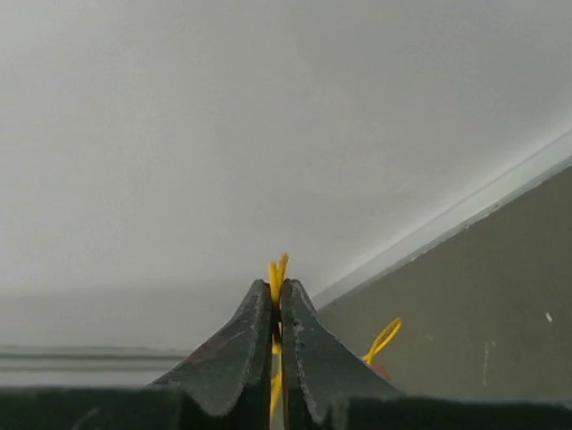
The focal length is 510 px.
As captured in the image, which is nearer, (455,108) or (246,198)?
(455,108)

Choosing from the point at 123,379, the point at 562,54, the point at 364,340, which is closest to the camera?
the point at 562,54

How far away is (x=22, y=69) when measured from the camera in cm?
33.1

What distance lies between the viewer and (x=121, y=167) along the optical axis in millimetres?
434

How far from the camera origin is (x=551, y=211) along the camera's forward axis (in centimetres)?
46.7

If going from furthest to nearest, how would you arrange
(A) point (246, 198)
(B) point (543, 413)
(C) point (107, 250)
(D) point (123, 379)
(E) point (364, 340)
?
(D) point (123, 379), (E) point (364, 340), (C) point (107, 250), (A) point (246, 198), (B) point (543, 413)

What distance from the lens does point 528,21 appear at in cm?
35.9

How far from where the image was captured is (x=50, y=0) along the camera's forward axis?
0.29m

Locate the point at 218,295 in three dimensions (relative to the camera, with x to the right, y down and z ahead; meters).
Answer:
(-0.094, 0.112, 0.710)

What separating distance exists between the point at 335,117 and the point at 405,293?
26.7 cm

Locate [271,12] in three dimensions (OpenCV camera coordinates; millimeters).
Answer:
(-9, -128, 323)

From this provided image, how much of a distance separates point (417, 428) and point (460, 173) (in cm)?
52.6

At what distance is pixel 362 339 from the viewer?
0.64m

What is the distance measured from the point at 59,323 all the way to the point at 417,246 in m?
0.50

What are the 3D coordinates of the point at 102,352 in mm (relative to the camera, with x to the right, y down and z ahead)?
(-297, 222, 822)

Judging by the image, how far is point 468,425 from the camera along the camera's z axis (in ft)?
0.10

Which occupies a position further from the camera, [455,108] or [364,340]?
[364,340]

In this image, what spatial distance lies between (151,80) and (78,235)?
0.23 metres

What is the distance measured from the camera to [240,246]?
59.5 centimetres

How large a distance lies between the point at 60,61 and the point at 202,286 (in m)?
0.40

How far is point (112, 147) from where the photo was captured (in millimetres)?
411

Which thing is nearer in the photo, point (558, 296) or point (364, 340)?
point (558, 296)

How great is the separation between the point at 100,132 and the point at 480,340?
401 millimetres
